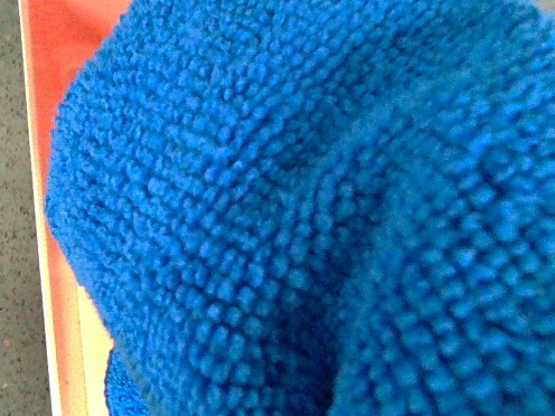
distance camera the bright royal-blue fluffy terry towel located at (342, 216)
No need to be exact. 61 mm.
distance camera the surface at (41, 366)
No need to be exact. 265 mm.
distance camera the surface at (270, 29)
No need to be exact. 71 mm.
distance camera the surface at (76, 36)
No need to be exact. 234 mm.
